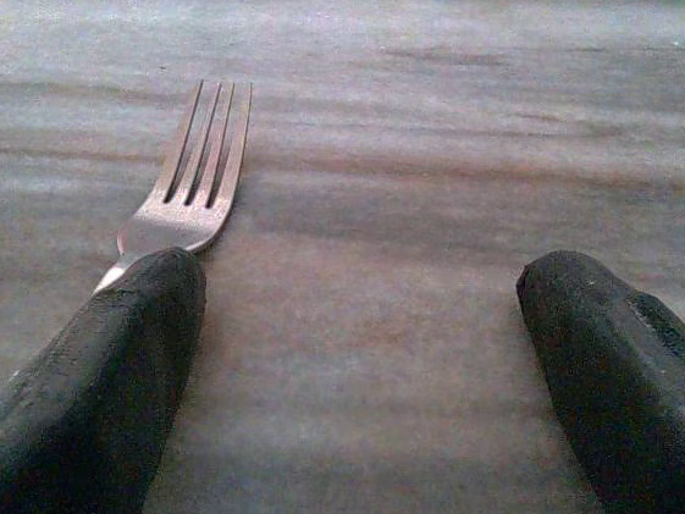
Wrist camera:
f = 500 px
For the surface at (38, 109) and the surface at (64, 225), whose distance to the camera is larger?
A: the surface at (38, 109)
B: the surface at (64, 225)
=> A
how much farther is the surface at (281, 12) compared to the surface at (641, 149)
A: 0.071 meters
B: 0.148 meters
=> A
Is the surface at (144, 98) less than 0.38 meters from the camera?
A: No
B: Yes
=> B
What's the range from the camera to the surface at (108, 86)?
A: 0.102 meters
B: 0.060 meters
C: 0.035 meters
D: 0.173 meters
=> D
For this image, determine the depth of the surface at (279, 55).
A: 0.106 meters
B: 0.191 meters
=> B
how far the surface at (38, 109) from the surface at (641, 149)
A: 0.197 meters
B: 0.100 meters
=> A
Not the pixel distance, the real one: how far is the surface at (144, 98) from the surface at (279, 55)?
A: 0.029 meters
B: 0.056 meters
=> B
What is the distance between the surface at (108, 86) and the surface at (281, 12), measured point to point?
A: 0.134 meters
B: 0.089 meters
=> B
